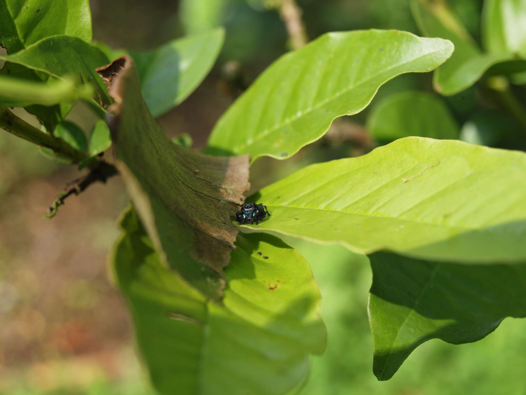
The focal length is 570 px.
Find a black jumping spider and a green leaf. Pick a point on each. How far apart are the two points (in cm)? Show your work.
Black jumping spider: at (251, 213), depth: about 13.8 cm
Green leaf: at (319, 89), depth: about 16.4 cm
Offset across the image: about 4.0 cm
Depth offset = 16.4 - 13.8 = 2.6 cm
Total distance = sqrt(offset across the image^2 + depth offset^2) = sqrt(4.0^2 + 2.6^2) = 4.8 cm
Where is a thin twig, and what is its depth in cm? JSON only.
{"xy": [82, 185], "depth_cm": 15.9}
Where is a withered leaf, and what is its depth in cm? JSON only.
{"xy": [175, 186], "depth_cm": 12.5}
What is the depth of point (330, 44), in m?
0.16
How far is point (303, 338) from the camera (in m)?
0.12
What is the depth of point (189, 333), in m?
0.12
